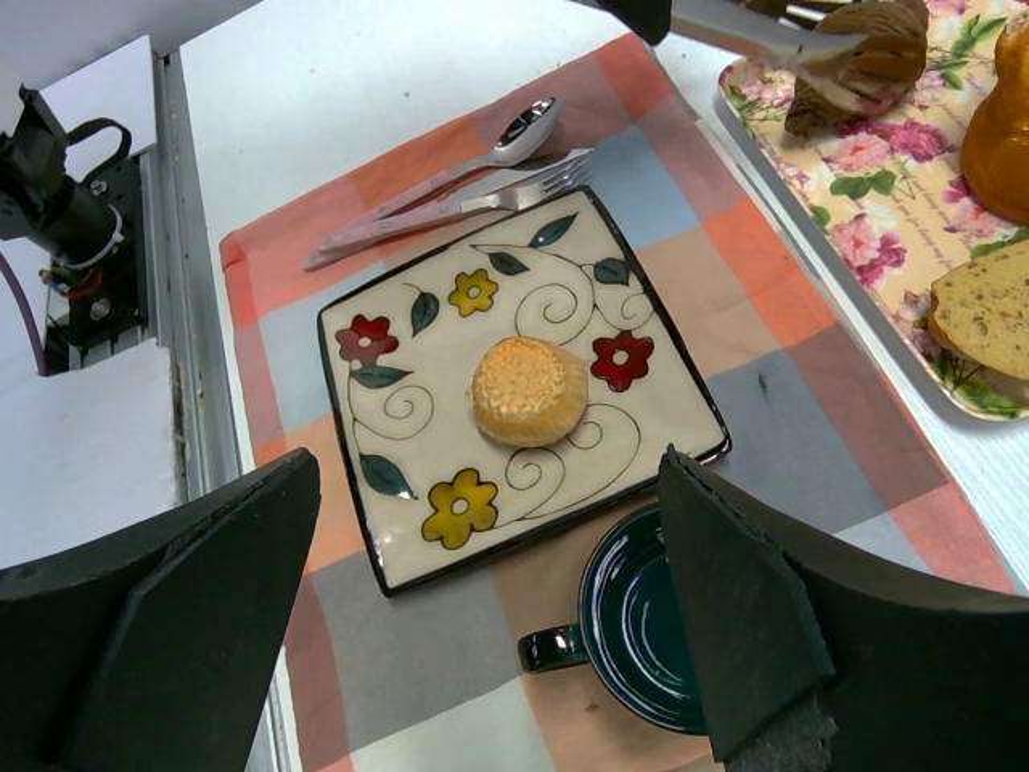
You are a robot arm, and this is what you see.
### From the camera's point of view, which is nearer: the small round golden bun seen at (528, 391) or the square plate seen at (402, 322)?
The small round golden bun is the nearer one.

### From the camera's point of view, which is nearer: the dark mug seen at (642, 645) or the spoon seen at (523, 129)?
The dark mug is the nearer one.

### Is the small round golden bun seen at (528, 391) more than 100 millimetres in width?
No.

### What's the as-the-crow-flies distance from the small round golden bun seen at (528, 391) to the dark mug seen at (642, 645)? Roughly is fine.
My estimate is 0.14 metres.

